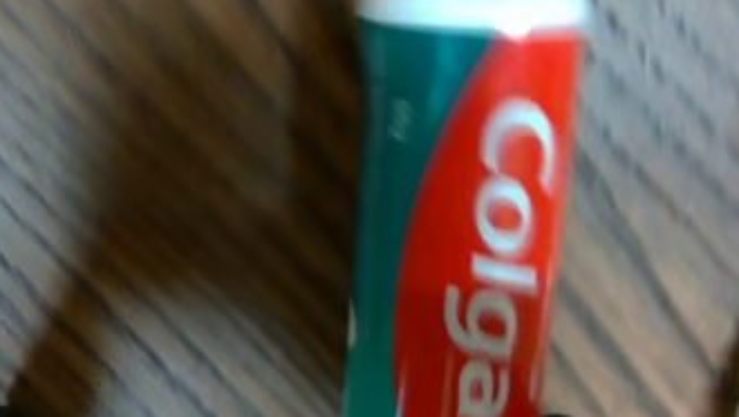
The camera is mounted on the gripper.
Prompt: Which one is closer up, the spot at pixel [343, 319] or the spot at pixel [388, 162]?
Response: spot at pixel [388, 162]

Prompt: need distance the spot at pixel [137, 61] to the spot at pixel [70, 175]
Answer in m. Number only.
Response: 0.016

Prompt: depth of the spot at pixel [70, 175]
Answer in m. Number only.
Response: 0.084

Prompt: distance the spot at pixel [272, 75] and the spot at pixel [388, 162]
Answer in m. Number only.
Response: 0.022

Prompt: how far away is the spot at pixel [272, 75] from the camera in this shot
Answer in m. Number only.
Response: 0.084

Prompt: Could you estimate how far the spot at pixel [242, 200] is from the camera in m? Number only.
Response: 0.089

Prompt: Give me the depth of the spot at pixel [45, 339]. Answer in m. Number only.
Response: 0.090

